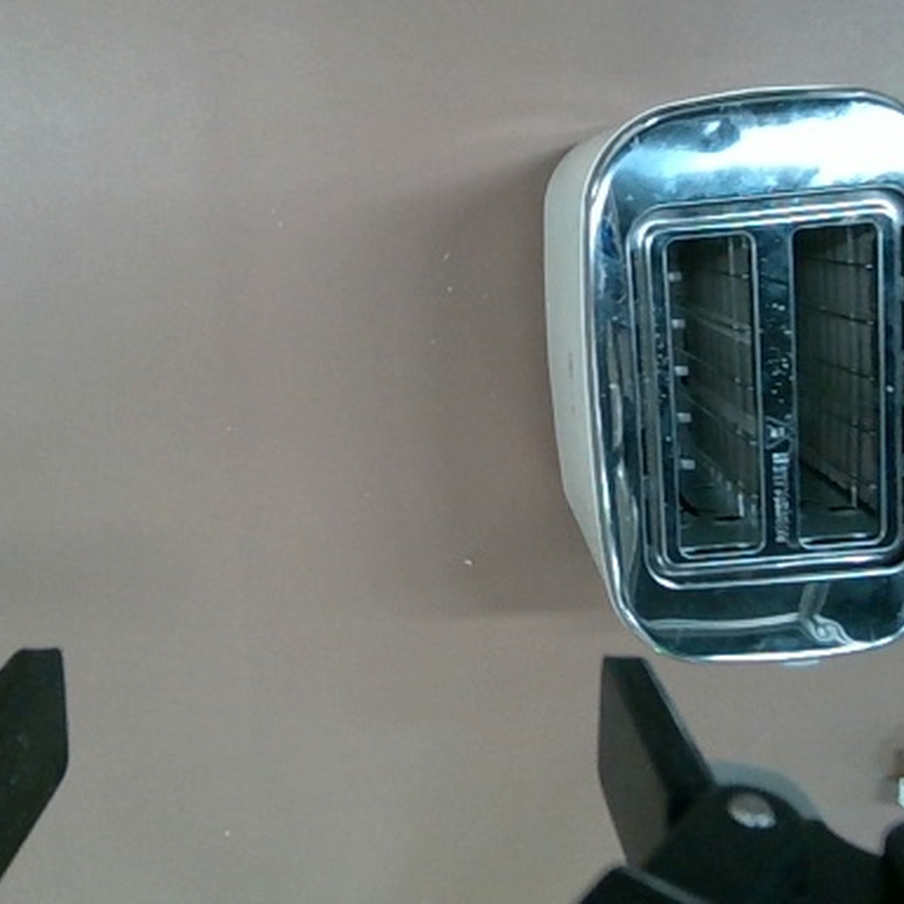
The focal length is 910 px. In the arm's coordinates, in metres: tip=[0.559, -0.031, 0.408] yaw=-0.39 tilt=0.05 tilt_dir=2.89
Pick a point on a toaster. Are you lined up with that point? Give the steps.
Toaster: at (771, 400)
Spot straight below the gripper: (412, 359)
Gap right in the image ≈ 0.160 m
Gap up in the image ≈ 0.006 m (measured parallel to the ground, though from here the point appears below the landing spot)
Image right, in the arm's axes = (cos(yaw), sin(yaw)) = (cos(-0.39), sin(-0.39)) = (0.925, -0.380)
Image up, in the arm's axes = (-sin(yaw), cos(yaw)) = (0.380, 0.925)
Move = gap right * image right + gap up * image up = 0.160 * (0.925, -0.380) + 0.006 * (0.380, 0.925) = (0.150, -0.055) m
New position = tip + move = (0.559, -0.031) + (0.150, -0.055) = (0.709, -0.086) m
Length of the move = sqrt(0.150^2 + (-0.055)^2) = 0.160 m
Lined up (within 0.02 m)? 0.160 >= 0.02, so no
